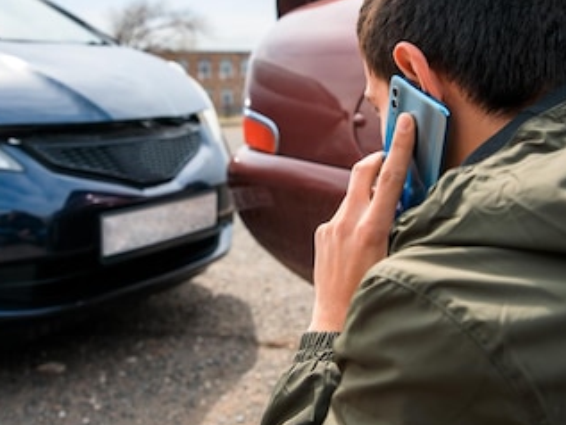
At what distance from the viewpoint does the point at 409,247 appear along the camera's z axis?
765 mm

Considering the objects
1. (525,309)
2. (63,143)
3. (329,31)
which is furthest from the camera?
(63,143)

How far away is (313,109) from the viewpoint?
1.88 metres

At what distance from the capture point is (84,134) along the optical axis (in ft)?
7.49

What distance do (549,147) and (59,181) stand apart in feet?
5.41

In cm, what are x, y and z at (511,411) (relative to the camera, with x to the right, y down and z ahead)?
(20, 17, 65)

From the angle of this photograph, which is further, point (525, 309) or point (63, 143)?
point (63, 143)

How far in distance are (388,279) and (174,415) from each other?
1.62m

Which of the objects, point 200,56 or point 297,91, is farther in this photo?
point 200,56

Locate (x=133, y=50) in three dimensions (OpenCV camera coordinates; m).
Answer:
(-0.65, -0.71, 3.11)

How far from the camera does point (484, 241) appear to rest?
0.70 meters

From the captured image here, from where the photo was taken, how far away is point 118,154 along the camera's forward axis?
7.67ft

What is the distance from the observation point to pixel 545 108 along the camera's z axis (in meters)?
0.86

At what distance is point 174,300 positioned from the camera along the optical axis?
3.13 metres

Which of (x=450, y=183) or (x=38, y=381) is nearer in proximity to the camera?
(x=450, y=183)

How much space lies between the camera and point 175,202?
2463 millimetres

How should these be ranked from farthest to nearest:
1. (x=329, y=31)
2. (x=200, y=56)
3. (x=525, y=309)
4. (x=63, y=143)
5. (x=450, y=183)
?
(x=200, y=56) → (x=63, y=143) → (x=329, y=31) → (x=450, y=183) → (x=525, y=309)

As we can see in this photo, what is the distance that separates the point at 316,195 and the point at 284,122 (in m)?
0.26

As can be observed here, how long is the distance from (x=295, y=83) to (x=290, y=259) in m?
0.50

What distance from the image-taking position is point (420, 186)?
3.37 feet

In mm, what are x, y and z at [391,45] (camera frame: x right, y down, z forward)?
(151, -231, 990)

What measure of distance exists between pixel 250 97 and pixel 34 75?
0.73 meters

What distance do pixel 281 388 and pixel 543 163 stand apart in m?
0.46
